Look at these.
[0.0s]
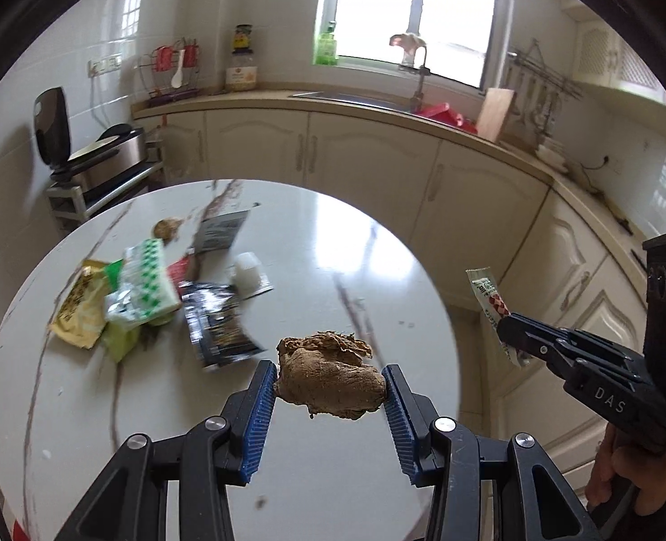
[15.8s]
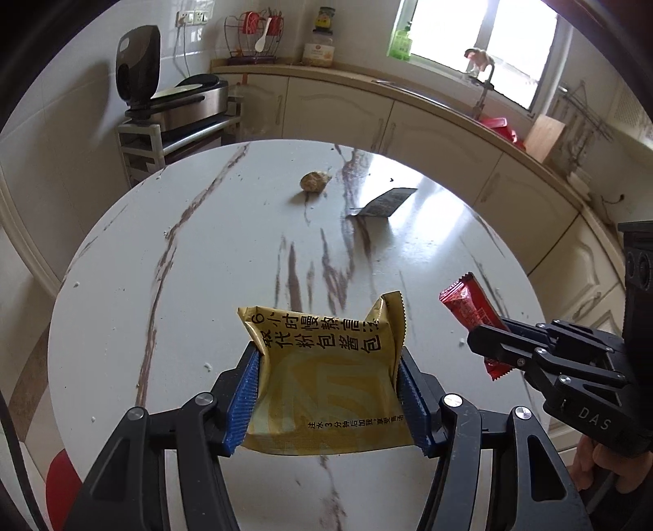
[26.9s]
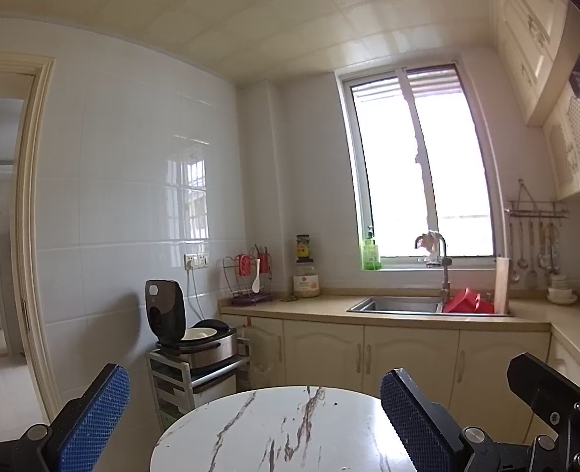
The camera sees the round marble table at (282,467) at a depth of 0.45 m.
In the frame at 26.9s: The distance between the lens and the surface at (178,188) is 1.68 m.
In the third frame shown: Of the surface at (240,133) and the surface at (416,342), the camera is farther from the surface at (240,133).
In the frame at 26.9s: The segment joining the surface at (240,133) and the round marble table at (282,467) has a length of 2.15 m.
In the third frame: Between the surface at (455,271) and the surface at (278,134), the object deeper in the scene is the surface at (278,134).
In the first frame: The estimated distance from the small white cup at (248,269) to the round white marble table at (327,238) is 0.16 m.
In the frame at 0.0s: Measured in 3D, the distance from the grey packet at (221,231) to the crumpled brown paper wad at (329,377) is 0.31 m.
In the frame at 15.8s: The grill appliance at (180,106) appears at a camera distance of 0.64 m.
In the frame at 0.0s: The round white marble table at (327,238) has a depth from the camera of 0.44 m.
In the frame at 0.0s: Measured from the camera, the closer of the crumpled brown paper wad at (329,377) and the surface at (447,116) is the crumpled brown paper wad at (329,377).
